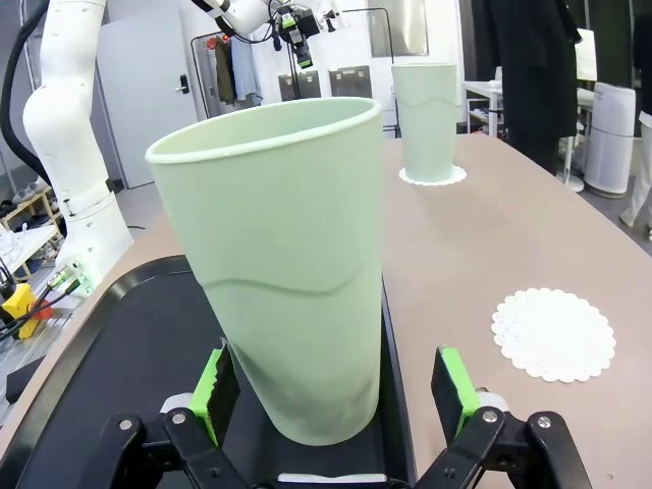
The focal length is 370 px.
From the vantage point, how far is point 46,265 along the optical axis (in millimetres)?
764

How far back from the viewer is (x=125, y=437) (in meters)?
0.081

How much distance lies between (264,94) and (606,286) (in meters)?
3.829

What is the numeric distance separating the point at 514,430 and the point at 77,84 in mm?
708

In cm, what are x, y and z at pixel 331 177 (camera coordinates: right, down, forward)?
(0.0, -2.2, 10.0)

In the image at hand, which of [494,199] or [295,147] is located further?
[494,199]

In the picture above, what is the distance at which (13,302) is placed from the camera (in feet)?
1.600

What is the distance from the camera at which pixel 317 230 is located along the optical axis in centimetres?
10.6

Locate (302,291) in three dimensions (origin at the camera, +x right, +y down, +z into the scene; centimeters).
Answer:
(-0.9, 1.1, 11.7)

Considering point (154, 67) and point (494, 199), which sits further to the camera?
point (154, 67)

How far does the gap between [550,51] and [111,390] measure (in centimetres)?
201.9

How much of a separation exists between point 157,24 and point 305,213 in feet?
13.920

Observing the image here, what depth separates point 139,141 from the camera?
12.154 ft

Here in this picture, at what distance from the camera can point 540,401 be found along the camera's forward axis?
0.179 m

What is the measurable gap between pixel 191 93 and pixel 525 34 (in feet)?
10.782

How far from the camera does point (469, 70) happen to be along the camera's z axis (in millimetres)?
3399

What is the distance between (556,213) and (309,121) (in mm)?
339

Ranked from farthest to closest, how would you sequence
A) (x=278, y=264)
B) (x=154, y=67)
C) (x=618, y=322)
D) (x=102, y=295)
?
(x=154, y=67)
(x=102, y=295)
(x=618, y=322)
(x=278, y=264)

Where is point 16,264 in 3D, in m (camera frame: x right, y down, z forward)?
(-0.761, 0.020, 0.667)

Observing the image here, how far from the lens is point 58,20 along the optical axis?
384 millimetres

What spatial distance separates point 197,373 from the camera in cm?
23.0

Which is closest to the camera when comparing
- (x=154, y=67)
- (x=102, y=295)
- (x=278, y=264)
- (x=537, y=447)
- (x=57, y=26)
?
(x=537, y=447)

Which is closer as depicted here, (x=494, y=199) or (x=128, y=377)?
(x=128, y=377)
